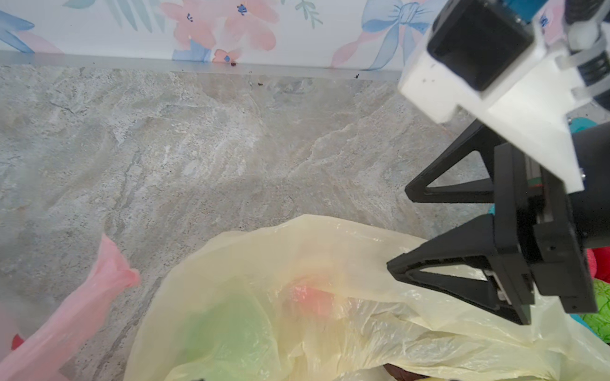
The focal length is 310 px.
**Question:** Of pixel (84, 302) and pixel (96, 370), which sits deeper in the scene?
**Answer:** Pixel (96, 370) is further away.

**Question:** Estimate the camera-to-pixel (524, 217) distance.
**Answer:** Somewhere near 5.4 inches.

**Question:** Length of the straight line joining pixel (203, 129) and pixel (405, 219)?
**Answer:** It comes to 10.4 inches.

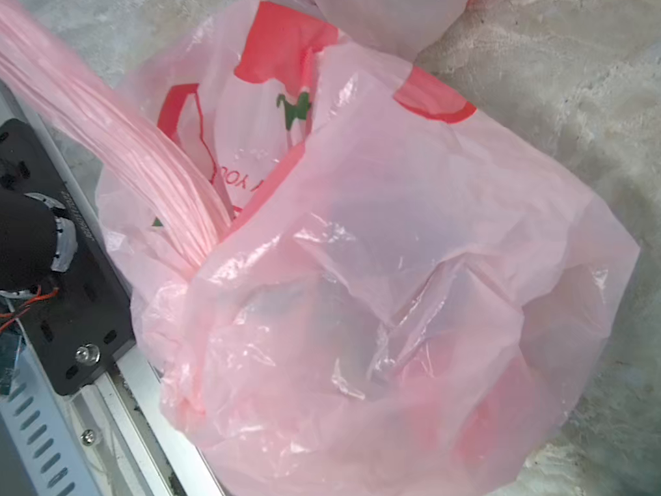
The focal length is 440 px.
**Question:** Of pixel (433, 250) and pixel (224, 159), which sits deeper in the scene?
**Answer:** Pixel (224, 159) is further away.

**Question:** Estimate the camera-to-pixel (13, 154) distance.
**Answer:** Somewhere near 15.3 inches.

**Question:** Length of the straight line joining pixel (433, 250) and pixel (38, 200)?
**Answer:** It comes to 12.4 inches.

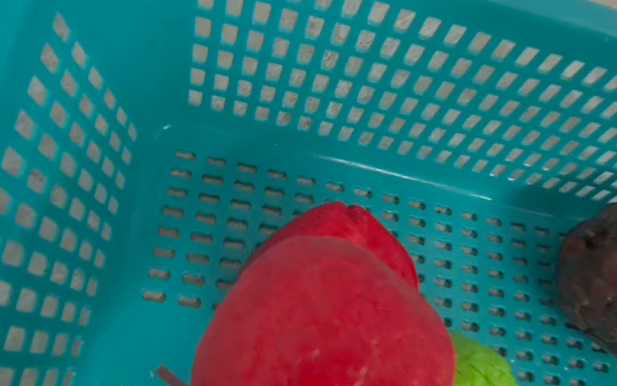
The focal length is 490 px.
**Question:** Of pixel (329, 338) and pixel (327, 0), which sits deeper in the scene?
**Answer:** Pixel (327, 0) is further away.

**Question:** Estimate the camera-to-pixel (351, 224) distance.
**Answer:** Somewhere near 6.6 inches.

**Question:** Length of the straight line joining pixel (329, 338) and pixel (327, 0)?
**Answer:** It comes to 5.2 inches.

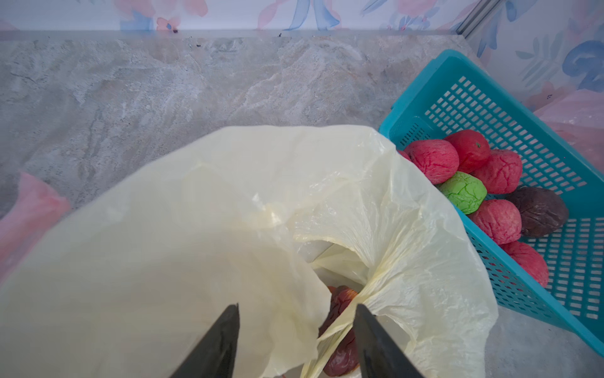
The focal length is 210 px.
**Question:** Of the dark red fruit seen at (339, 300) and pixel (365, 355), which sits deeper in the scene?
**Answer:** The dark red fruit seen at (339, 300) is further away.

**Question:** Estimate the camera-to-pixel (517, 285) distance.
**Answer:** Somewhere near 9.8 inches.

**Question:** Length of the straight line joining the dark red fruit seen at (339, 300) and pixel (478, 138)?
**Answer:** It comes to 12.9 inches.

